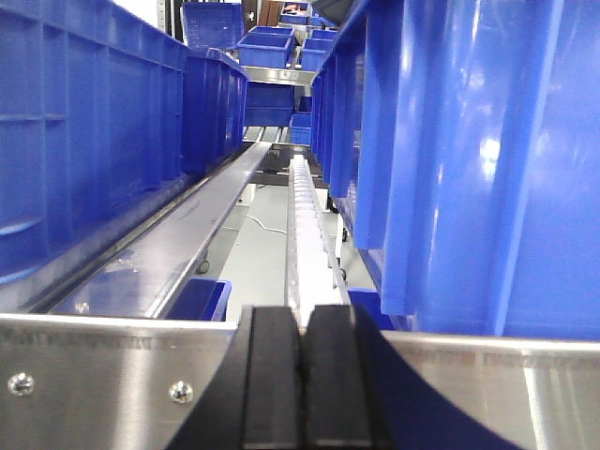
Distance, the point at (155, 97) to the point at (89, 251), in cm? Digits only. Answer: 19
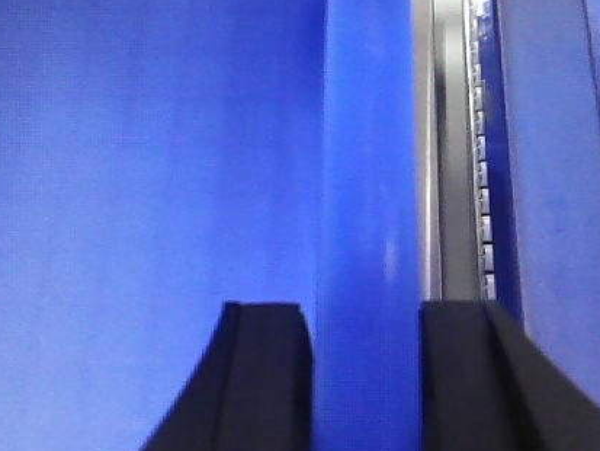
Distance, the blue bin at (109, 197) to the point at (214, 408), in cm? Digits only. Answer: 20
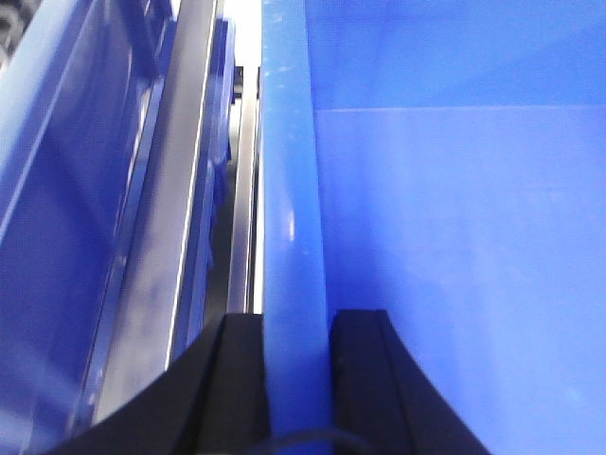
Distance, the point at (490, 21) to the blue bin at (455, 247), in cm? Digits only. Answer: 13
